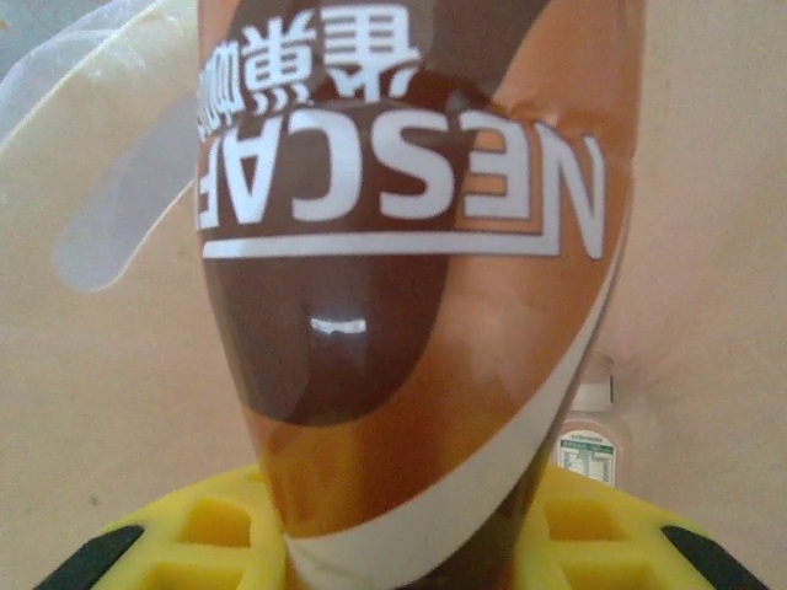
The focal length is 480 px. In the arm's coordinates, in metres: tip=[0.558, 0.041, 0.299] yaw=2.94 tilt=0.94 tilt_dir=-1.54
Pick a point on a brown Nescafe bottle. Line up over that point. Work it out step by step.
Brown Nescafe bottle: pixel (418, 246)
Going straight down, the gripper lands at: (400, 471)
Gap right in the image ≈ 0.019 m
Gap up in the image ≈ 0.016 m
Image right, in the arm's axes = (cos(yaw), sin(yaw)) = (cos(2.94), sin(2.94)) = (-0.980, 0.200)
Image up, in the arm's axes = (-sin(yaw), cos(yaw)) = (-0.200, -0.980)
Move = gap right × image right + gap up × image up = 0.019 × (-0.980, 0.200) + 0.016 × (-0.200, -0.980) = (-0.022, -0.012) m
Goal = tip + move = (0.558, 0.041) + (-0.022, -0.012) = (0.536, 0.029) m
Distance to move = √((-0.022)² + (-0.012)²) = 0.025 m
Lined up before moving (within 0.02 m)? 0.025 ≥ 0.02, so no
